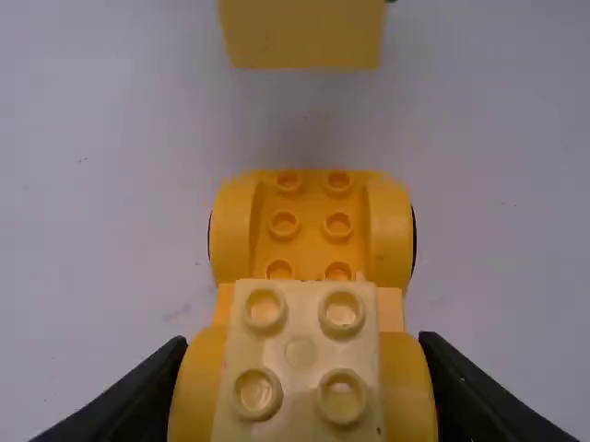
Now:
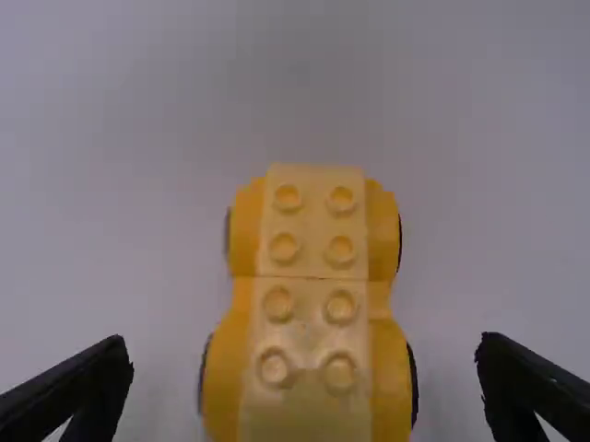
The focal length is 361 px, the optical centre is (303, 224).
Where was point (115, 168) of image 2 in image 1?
[42, 153]
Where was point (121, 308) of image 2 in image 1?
[15, 298]
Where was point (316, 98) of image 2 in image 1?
[262, 85]
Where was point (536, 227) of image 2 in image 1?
[492, 215]
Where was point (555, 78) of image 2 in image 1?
[523, 63]
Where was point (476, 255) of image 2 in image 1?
[419, 245]
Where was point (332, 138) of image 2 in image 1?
[273, 123]
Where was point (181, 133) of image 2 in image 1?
[116, 120]
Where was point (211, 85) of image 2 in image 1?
[156, 73]
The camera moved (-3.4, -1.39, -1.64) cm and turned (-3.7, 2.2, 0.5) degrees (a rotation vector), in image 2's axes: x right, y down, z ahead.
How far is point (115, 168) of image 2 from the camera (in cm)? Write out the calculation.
Match in image 1: (42, 153)
Lens distortion: small
Without the rotation = (42, 153) rotated by (3.7, -2.2, -0.5) degrees = (15, 128)
Shift in x = 15 - 115 = -100 px
Pixels from centre = 15 - 303 = -288 px
Depth = (focal length · move right - pixels from centre · move ahead) / shift = (361 · (-3.4) - (-288) · (-1.64)) / (-100) = (-1227.4 - 472.32) / (-100) = -1699.72 / (-100) = 17.0 cm
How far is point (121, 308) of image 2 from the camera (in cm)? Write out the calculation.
Match in image 1: (15, 298)
Lens distortion: small
Without the rotation = (15, 298) rotated by (3.7, -2.2, -0.5) degrees = (-4, 279)
Shift in x = -4 - 121 = -125 px
Pixels from centre = -4 - 303 = -307 px
Depth = (focal length · move right - pixels from centre · move ahead) / shift = (361 · (-3.4) - (-307) · (-1.64)) / (-125) = (-1227.4 - 503.48) / (-125) = -1730.88 / (-125) = 13.8 cm
